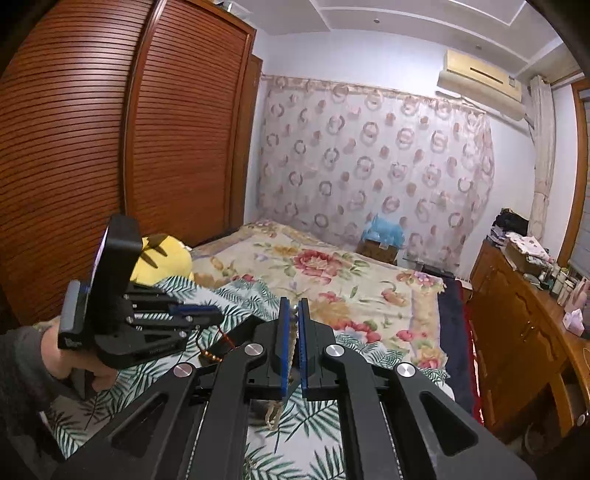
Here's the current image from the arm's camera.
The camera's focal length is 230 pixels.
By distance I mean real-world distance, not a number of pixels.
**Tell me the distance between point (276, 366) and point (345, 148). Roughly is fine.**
Around 2.1 meters.

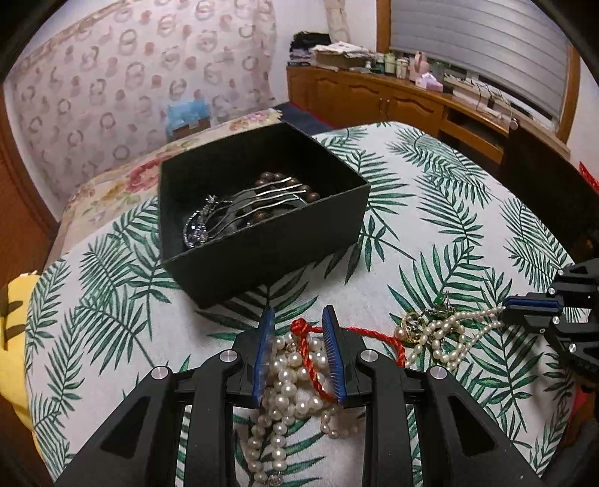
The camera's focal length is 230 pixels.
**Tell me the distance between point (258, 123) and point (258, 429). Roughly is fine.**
Around 1.3 meters.

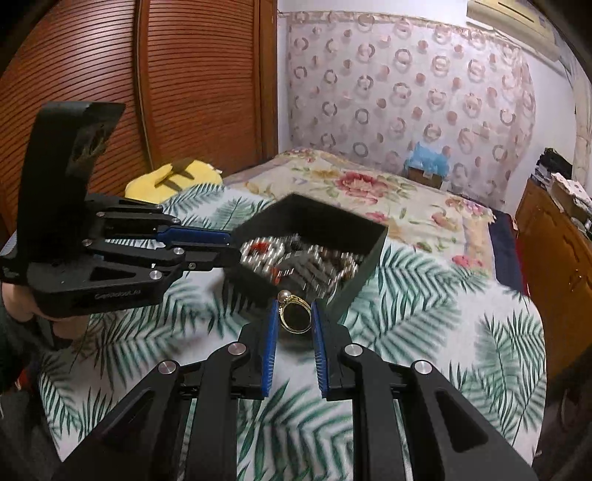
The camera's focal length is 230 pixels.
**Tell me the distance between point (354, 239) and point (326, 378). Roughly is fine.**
Around 0.2 meters.

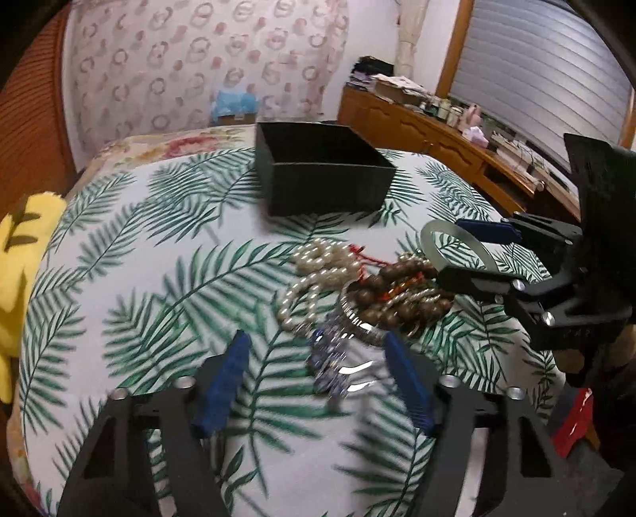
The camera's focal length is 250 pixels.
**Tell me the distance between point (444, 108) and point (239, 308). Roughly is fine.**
Around 2.0 meters.

